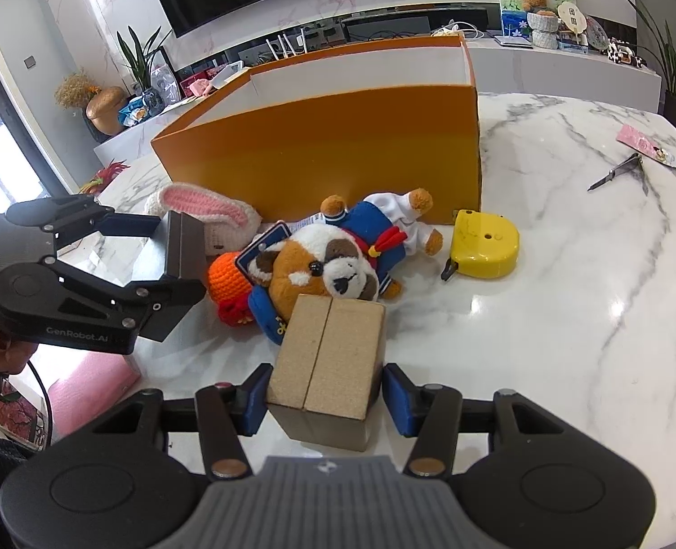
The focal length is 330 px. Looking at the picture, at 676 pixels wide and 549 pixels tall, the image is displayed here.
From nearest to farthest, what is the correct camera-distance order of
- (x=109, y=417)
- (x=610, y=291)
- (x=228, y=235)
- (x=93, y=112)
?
(x=109, y=417) → (x=610, y=291) → (x=228, y=235) → (x=93, y=112)

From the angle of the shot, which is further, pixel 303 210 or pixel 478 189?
pixel 303 210

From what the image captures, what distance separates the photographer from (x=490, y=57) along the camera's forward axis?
106.8 centimetres

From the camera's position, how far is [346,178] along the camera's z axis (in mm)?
258

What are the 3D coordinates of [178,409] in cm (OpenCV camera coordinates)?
(-4.6, 3.9, 8.4)

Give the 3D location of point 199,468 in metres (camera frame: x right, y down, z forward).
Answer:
(-0.085, 0.118, 0.169)

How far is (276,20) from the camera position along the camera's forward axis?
1.33m

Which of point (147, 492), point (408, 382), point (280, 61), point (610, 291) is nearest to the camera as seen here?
point (147, 492)

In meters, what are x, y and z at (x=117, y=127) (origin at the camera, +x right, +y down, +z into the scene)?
(-1.478, -1.021, 1.774)

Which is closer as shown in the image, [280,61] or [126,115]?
[280,61]

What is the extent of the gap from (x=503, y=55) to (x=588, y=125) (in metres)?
1.04

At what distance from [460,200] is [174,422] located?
9.23 inches

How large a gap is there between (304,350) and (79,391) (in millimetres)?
212

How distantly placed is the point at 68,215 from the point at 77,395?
0.14 m

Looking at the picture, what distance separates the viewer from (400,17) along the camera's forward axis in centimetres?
126.0

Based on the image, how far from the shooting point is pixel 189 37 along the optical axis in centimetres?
144.4

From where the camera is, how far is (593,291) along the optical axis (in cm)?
18.9

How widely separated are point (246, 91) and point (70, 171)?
2474 mm

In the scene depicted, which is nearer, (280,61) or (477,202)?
(477,202)

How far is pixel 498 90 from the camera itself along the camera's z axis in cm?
116.2

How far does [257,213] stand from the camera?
295 millimetres

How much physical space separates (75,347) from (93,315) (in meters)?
0.02

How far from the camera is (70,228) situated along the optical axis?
0.575 feet
